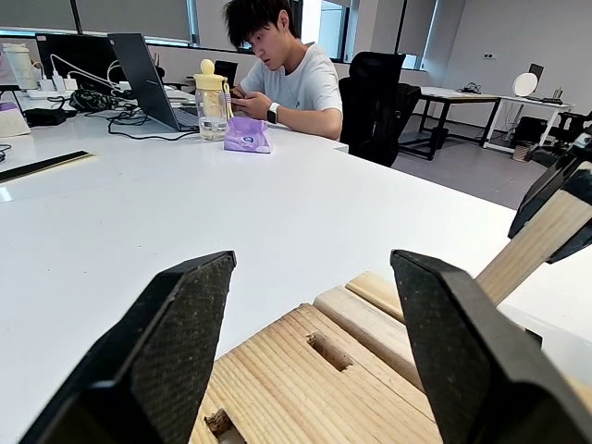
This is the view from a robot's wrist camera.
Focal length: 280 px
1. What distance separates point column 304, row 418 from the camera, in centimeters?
About 15.8 centimeters.
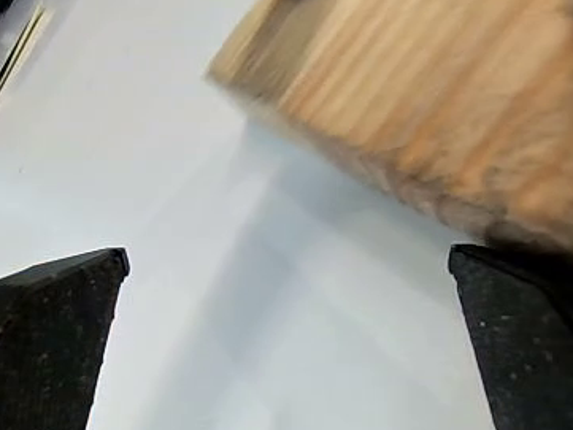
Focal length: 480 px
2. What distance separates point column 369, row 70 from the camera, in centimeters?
About 11.3 centimeters.
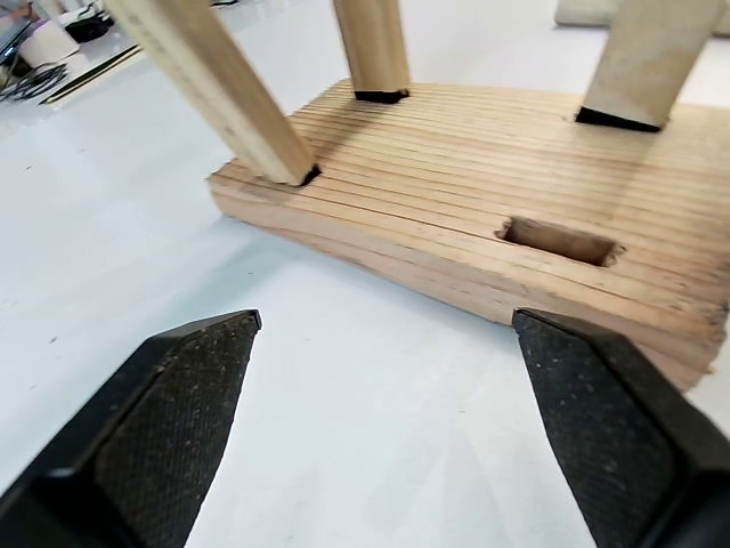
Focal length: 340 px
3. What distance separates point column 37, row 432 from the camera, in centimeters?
About 14.8 centimeters.
